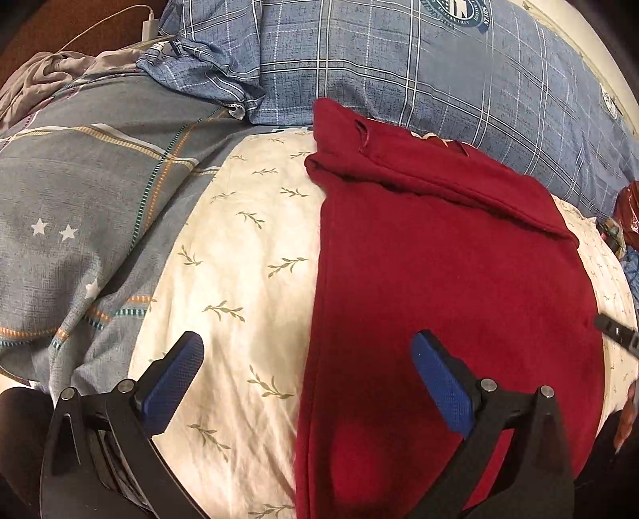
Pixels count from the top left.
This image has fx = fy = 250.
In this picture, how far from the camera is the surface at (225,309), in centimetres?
13 centimetres

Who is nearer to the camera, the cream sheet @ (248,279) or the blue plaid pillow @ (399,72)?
The cream sheet

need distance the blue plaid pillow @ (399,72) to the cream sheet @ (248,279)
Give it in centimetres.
38 centimetres

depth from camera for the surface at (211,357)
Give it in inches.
5 inches

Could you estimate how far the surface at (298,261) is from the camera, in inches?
6 inches

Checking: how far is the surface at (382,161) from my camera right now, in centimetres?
19 centimetres

